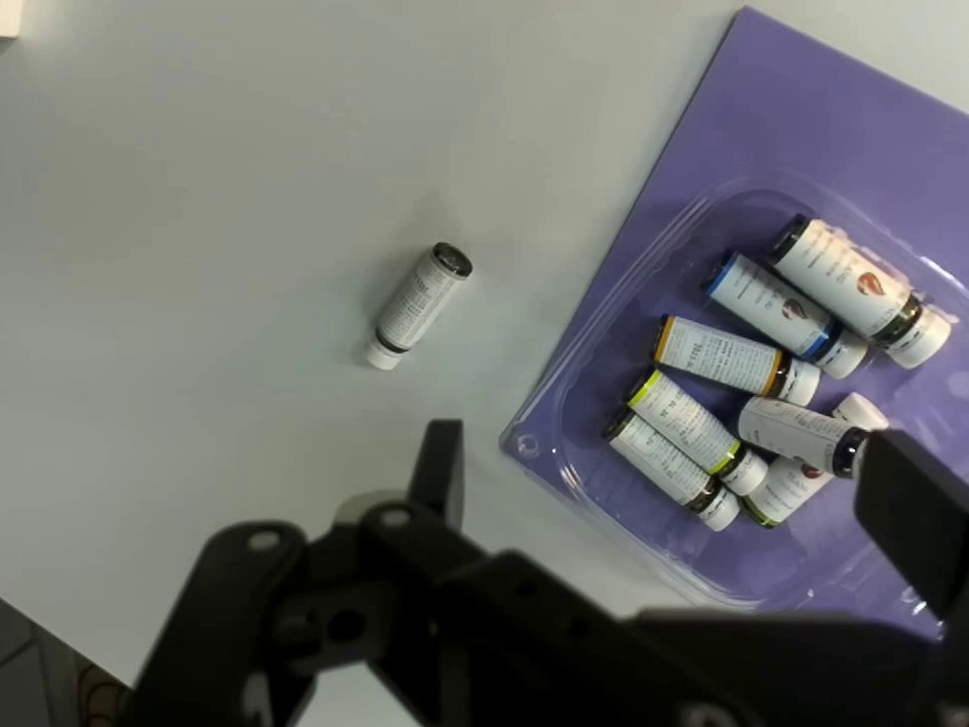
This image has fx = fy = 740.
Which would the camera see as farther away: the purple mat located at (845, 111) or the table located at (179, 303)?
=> That would be the table.
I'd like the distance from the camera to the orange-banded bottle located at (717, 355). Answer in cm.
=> Approximately 35.2 centimeters.
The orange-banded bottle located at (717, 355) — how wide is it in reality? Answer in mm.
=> 25 millimeters, roughly.
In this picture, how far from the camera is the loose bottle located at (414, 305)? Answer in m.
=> I'd estimate 0.393 meters.
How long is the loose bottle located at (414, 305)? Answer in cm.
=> close to 8.2 centimeters
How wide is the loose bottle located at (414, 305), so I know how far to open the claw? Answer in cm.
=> 2.8 centimeters
